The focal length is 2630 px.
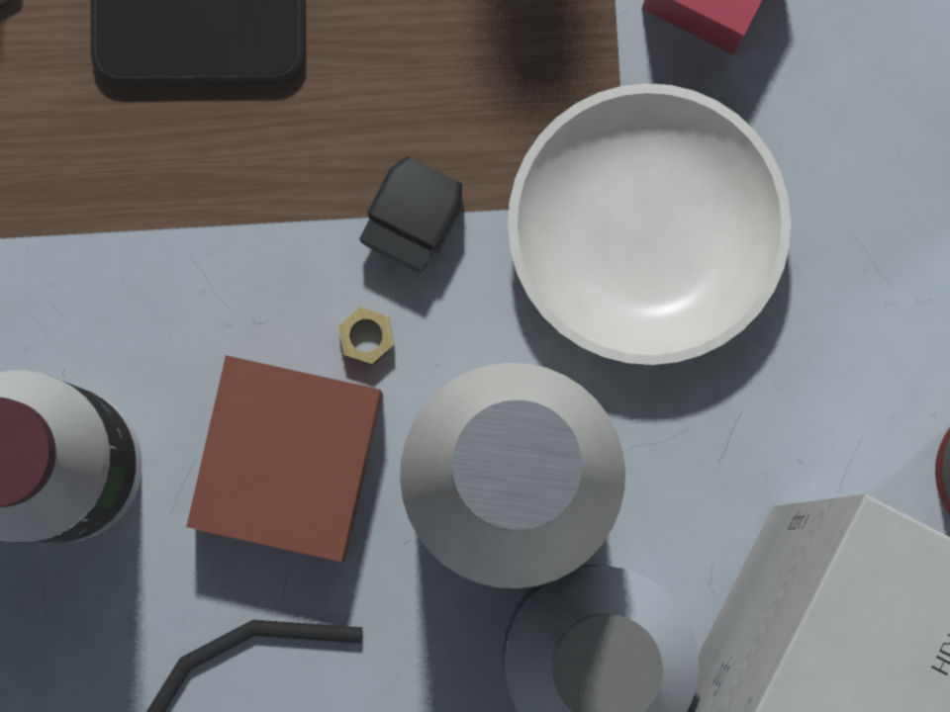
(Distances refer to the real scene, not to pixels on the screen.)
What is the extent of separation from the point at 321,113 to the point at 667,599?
0.204 meters

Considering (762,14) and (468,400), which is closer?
(468,400)

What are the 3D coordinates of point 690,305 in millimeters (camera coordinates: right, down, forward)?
(68, -16, 834)

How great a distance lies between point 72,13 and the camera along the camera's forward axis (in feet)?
2.778

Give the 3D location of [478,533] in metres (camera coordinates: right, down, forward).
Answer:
(0.001, 0.045, 0.664)

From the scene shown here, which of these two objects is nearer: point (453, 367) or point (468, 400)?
point (468, 400)

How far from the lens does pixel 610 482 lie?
685mm

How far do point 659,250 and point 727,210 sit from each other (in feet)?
0.083

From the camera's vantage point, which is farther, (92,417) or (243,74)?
(243,74)

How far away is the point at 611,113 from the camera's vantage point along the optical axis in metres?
0.830

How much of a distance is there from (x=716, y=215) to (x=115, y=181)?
193 mm

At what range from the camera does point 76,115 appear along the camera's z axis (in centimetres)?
84.4

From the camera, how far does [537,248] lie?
830 mm

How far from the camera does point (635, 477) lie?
836 millimetres

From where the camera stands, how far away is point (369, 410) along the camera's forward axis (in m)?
0.812

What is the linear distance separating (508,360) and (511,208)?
0.166 ft

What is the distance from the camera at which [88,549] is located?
32.86 inches
